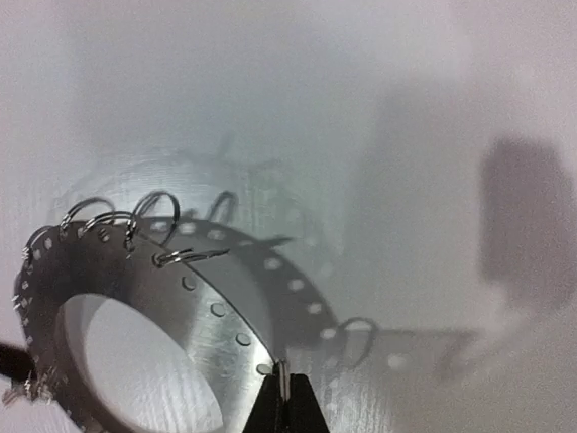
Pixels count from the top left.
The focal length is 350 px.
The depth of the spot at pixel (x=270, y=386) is 8.4 centimeters.
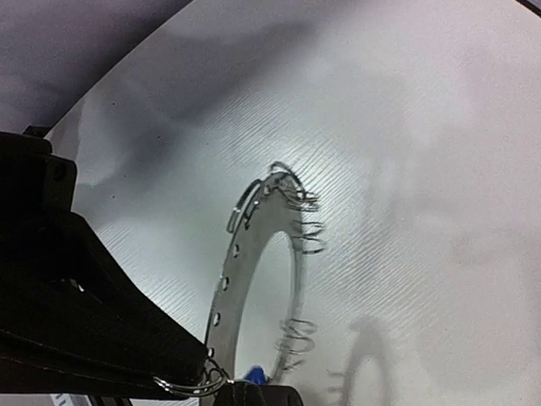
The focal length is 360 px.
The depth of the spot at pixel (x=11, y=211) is 10.9 centimeters.
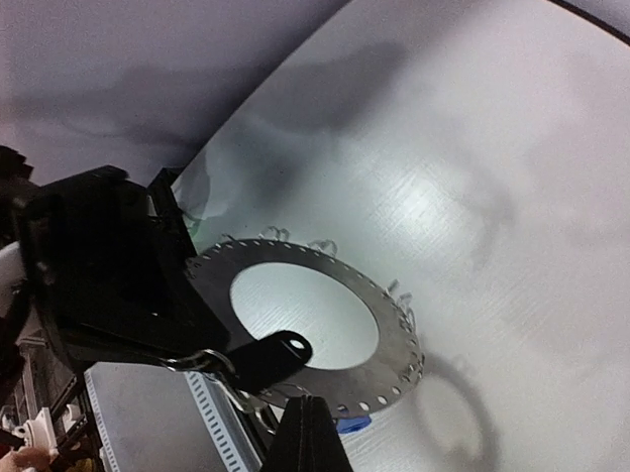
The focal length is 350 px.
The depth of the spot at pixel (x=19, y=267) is 11.8 centimeters.
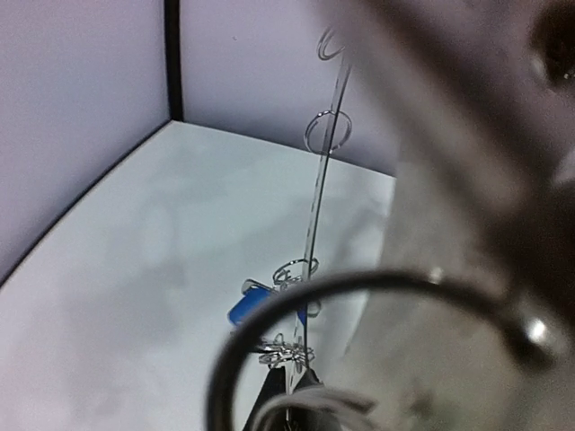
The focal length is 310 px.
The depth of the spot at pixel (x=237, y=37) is 63.1 centimeters.
